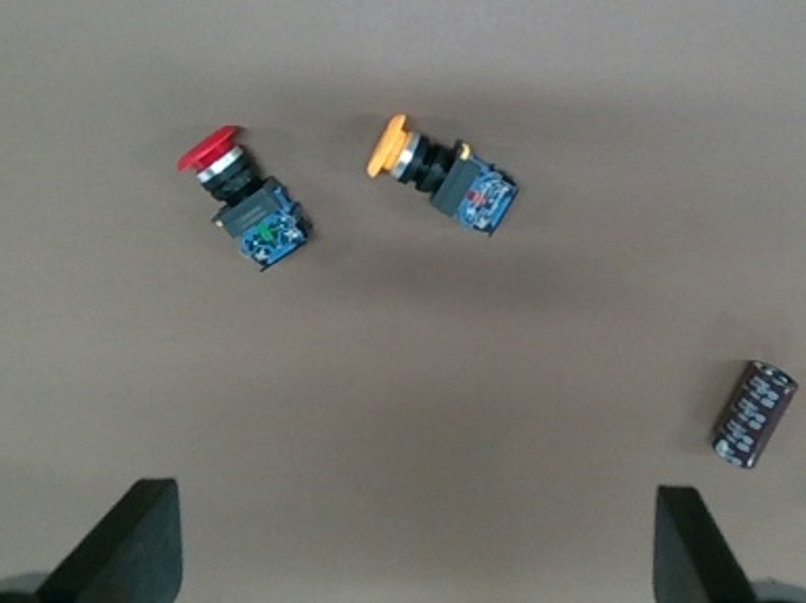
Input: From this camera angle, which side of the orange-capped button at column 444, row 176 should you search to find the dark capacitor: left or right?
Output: Right
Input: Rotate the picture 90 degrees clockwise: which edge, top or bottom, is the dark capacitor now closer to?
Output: Bottom
